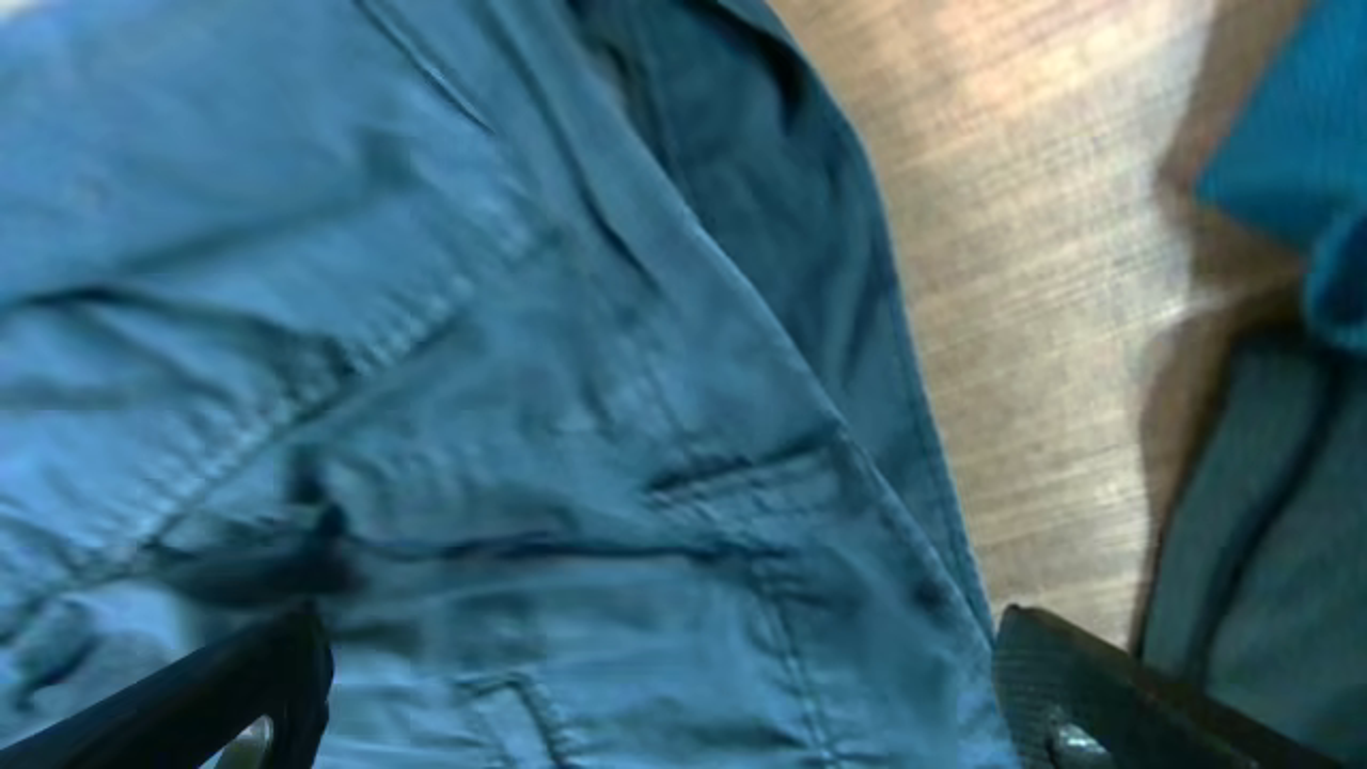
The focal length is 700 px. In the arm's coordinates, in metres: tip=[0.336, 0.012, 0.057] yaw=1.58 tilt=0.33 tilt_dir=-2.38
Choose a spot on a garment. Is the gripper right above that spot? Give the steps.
Garment: pixel (430, 383)
Where the gripper would land: (744, 482)
Offset right in the image ≈ -0.068 m
Offset up in the image ≈ 0.023 m
Image right, in the arm's axes = (cos(yaw), sin(yaw)) = (cos(1.58), sin(1.58)) = (-0.009, 1.000)
Image up, in the arm's axes = (-sin(yaw), cos(yaw)) = (-1.000, -0.009)
Move = offset right * image right + offset up * image up = -0.068 * (-0.009, 1.000) + 0.023 * (-1.000, -0.009) = (-0.022, -0.068) m
Target = tip + move = (0.336, 0.012) + (-0.022, -0.068) = (0.314, -0.056) m
Length of the move = sqrt((-0.022)^2 + (-0.068)^2) = 0.071 m
Lined up (within 0.02 m)? 0.071 >= 0.02, so no
